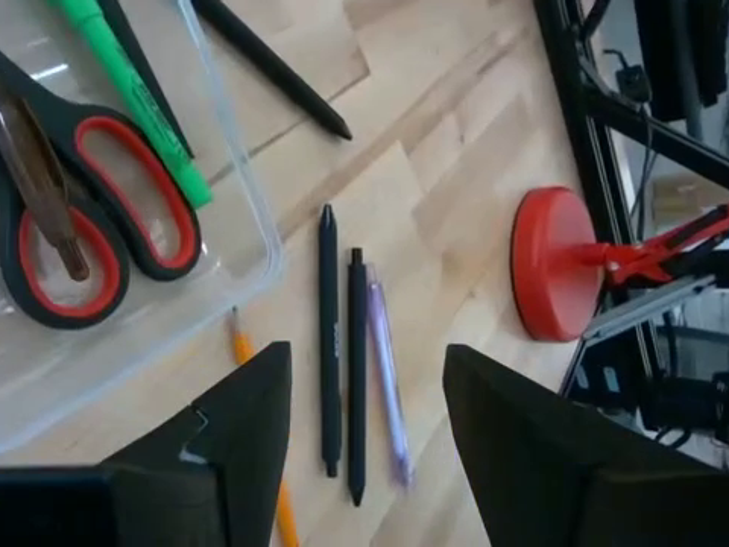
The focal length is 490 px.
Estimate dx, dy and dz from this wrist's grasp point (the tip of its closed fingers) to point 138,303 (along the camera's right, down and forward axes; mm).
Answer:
(-93, -8, 83)

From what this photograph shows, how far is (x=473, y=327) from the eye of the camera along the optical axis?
399 millimetres

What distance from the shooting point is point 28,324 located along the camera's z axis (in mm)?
162

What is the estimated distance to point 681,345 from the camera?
2.656 ft

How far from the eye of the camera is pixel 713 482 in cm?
4.4

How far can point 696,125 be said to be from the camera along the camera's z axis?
83.9 centimetres

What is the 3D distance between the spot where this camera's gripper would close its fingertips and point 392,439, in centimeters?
21.9

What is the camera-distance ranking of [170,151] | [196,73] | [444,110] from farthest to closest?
[444,110] > [196,73] > [170,151]

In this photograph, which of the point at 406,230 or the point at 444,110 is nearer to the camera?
the point at 406,230

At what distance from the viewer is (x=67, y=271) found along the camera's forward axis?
0.542 feet

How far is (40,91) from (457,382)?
0.166 m

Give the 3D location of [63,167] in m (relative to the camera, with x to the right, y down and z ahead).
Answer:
(-0.107, -0.037, 0.165)

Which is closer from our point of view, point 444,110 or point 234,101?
point 234,101

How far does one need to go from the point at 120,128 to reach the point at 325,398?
16.7 centimetres

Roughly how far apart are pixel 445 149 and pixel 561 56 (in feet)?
0.832

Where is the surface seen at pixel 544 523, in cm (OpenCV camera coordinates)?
(2.5, 3.5, 7.0)

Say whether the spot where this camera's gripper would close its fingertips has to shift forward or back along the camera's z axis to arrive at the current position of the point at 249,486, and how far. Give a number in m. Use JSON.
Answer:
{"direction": "back", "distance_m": 0.040}

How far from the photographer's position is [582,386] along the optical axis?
79.7 centimetres

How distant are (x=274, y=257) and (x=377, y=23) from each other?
0.568 feet

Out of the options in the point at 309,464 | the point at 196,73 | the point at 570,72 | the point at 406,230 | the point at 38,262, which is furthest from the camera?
the point at 570,72

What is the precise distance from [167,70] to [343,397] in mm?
189

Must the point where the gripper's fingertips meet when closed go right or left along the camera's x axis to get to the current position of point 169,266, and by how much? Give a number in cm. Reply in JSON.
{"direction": "left", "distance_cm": 8.0}

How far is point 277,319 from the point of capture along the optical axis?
0.247 m

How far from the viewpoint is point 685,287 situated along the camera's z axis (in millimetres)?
584

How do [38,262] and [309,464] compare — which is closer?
[38,262]

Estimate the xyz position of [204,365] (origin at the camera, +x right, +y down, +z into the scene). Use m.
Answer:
(-0.072, 0.041, 0.215)
